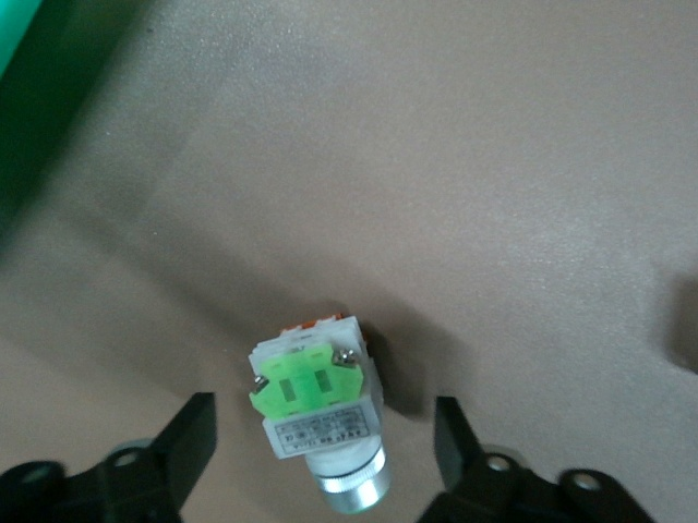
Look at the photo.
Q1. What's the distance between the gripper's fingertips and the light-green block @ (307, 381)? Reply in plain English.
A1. Right now, the light-green block @ (307, 381) is 41 mm from the gripper tips.

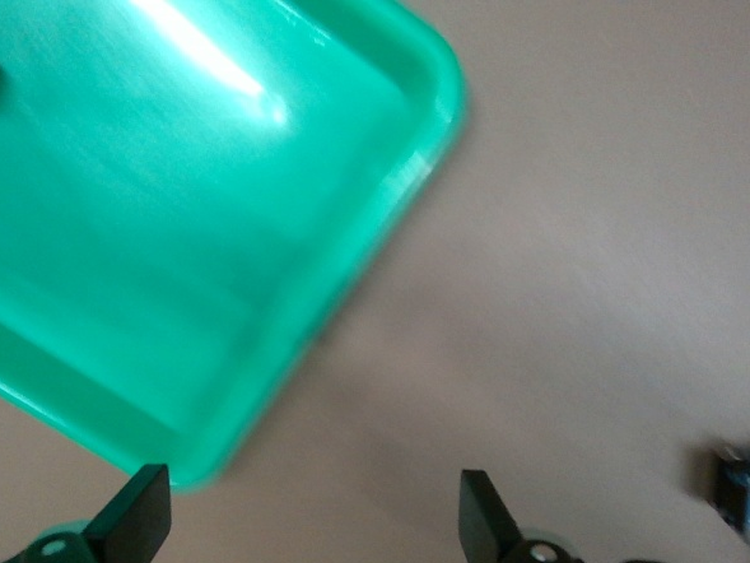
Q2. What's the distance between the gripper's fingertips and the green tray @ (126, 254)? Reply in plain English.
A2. Right now, the green tray @ (126, 254) is 160 mm from the gripper tips.

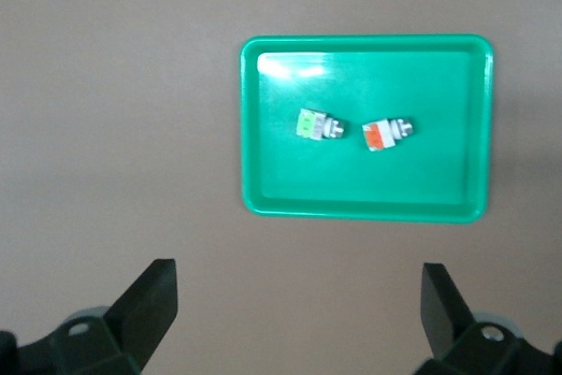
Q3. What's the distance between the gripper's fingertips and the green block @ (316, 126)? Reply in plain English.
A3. Right now, the green block @ (316, 126) is 412 mm from the gripper tips.

